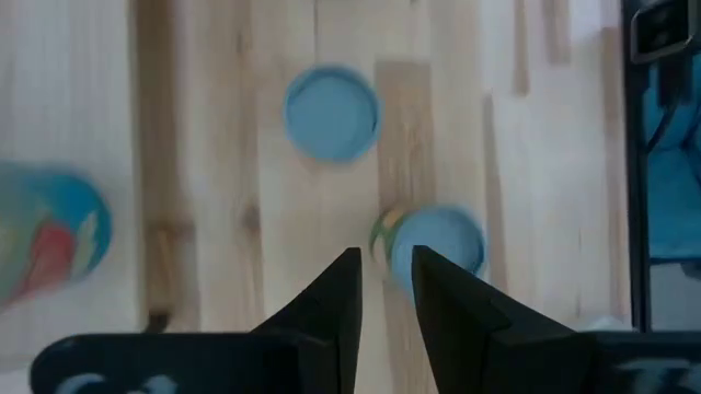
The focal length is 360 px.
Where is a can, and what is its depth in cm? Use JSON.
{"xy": [55, 213], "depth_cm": 15.3}
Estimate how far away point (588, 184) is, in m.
0.31
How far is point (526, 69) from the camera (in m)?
0.30
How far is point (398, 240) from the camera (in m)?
0.21
